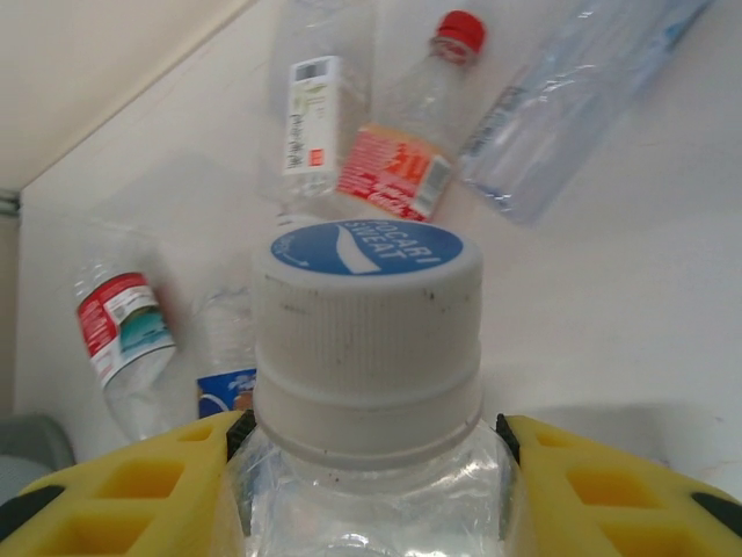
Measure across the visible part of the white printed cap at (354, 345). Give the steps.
Physical size ≈ 3.9 cm
Opposite edges: (257, 345), (479, 345)
Apparent size = 479 - 257 = 222 px
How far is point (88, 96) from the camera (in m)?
0.537
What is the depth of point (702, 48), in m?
0.230
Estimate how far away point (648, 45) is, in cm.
22.9
